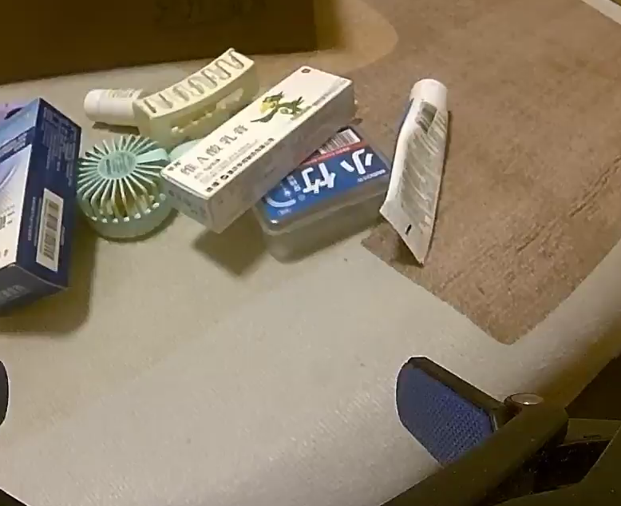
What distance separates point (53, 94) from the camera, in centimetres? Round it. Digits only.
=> 46
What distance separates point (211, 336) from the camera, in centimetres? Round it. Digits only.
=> 32
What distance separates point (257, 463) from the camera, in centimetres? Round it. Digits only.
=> 27
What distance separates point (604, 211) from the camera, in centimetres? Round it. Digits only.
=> 35
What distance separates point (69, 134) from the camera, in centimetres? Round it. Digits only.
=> 35
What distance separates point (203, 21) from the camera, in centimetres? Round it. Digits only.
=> 44
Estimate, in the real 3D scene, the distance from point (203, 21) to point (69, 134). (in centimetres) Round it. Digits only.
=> 16
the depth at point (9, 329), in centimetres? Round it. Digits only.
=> 32
